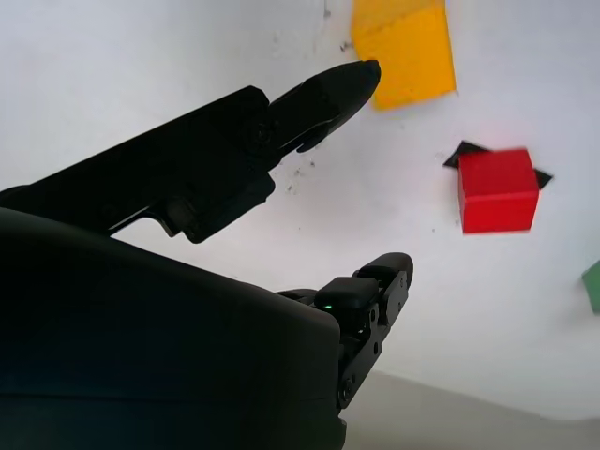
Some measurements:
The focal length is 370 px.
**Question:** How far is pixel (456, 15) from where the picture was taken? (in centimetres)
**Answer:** 21.4 centimetres

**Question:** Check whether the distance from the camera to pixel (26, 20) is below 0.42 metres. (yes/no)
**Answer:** yes

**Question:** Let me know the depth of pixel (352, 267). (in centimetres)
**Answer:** 45.6 centimetres

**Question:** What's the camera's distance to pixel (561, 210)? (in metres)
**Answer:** 0.323 metres

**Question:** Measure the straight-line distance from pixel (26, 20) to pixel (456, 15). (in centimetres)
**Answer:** 29.5 centimetres

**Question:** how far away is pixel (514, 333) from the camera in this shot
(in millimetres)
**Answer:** 532 millimetres

